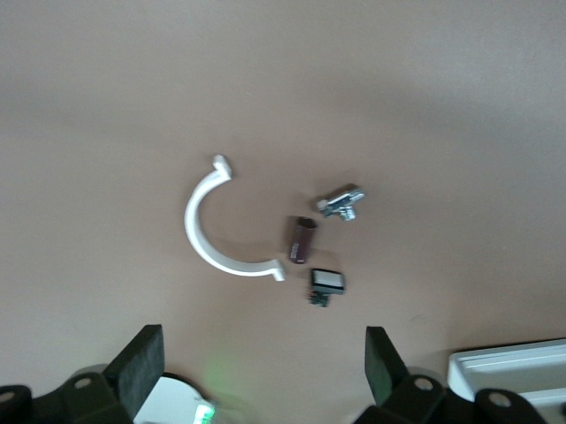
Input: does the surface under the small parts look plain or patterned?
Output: plain, no pattern
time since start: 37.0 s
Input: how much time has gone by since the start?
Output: 37.0 s
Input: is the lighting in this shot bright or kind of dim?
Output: kind of dim
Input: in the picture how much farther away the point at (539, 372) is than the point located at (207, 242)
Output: 9.5 cm
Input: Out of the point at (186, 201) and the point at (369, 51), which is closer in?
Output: The point at (369, 51)
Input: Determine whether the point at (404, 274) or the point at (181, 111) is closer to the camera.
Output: The point at (181, 111)
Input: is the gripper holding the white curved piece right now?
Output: no, it isn't
